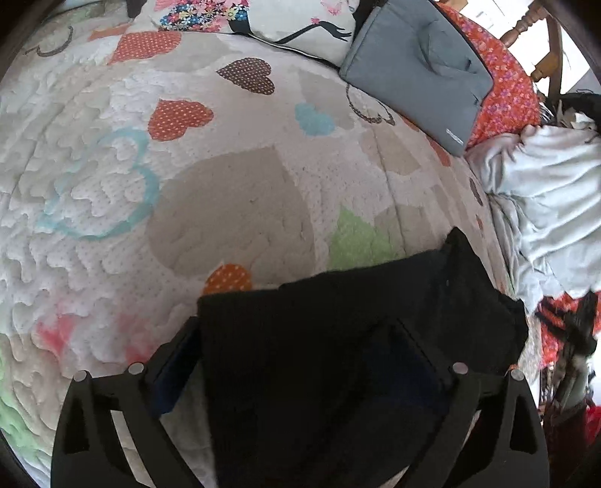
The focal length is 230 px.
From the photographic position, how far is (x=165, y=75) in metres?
0.155

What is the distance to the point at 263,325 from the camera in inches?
4.49

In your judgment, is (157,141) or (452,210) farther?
(452,210)

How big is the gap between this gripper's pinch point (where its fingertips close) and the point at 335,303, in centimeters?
2.3

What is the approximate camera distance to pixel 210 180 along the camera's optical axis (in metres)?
0.145

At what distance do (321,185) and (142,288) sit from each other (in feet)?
0.511

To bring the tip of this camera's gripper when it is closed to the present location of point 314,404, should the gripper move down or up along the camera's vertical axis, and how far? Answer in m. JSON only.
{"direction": "down", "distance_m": 0.049}

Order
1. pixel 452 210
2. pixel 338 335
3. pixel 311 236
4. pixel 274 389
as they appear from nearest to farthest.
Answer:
pixel 274 389 → pixel 338 335 → pixel 311 236 → pixel 452 210

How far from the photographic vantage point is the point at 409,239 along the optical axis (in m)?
0.213

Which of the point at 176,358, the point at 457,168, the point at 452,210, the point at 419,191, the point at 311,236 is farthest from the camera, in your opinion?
the point at 457,168

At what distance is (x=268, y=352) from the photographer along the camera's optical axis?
0.110 m

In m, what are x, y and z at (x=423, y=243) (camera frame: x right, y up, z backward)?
(0.132, 0.011, -0.222)

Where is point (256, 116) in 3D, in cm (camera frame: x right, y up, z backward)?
(-4.1, 13.1, -19.1)

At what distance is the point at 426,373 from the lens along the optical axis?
6.8cm

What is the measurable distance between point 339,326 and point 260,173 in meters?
0.123

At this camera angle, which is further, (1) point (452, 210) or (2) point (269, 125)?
(1) point (452, 210)

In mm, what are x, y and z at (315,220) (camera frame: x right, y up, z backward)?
(12, 25, -173)

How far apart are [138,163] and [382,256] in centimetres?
20.3

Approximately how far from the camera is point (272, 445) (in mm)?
90

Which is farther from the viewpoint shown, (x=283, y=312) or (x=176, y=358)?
(x=283, y=312)

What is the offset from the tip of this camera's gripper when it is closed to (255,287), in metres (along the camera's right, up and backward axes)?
(-0.025, 0.015, -0.001)

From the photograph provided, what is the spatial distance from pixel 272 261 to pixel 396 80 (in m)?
0.413

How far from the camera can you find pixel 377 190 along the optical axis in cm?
22.1

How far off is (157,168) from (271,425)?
6.76 inches

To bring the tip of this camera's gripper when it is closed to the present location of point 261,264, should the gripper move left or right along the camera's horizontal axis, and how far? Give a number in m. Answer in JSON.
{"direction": "left", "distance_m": 0.022}

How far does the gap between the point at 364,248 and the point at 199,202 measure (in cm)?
12.9

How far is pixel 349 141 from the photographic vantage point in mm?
239
